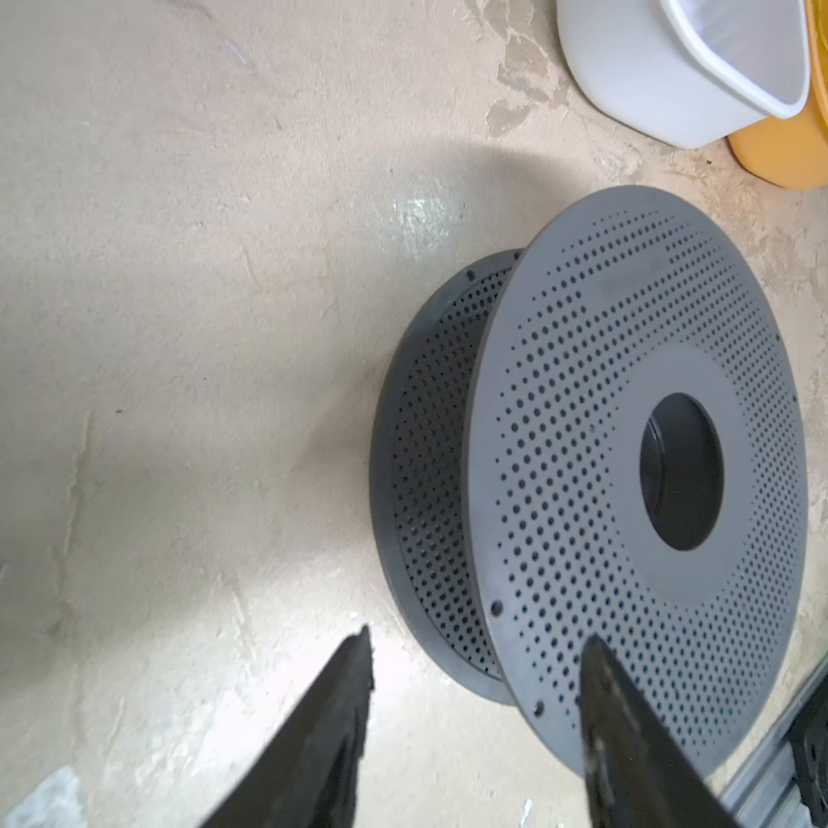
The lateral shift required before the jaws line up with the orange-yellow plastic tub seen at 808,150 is 0.235 m to the right.
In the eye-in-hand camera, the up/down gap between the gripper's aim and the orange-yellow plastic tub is 0.088 m up.
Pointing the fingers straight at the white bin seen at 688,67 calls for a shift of 0.104 m to the right and 0.121 m up.
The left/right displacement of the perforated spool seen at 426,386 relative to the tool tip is 0.018 m to the left.
